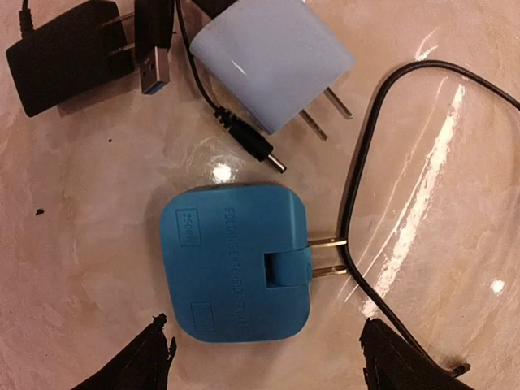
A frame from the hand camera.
Is the blue adapter still farther away than 0.009 meters along the line the tool tip is pointing? yes
Hey, is the charger seen at <60, 60> within 0.3 meters of your fingertips right now? yes
What left/right and up/down correction puts the blue adapter dead ahead of the jaws? Tell me briefly. Roughly 0.010 meters left and 0.021 meters up.
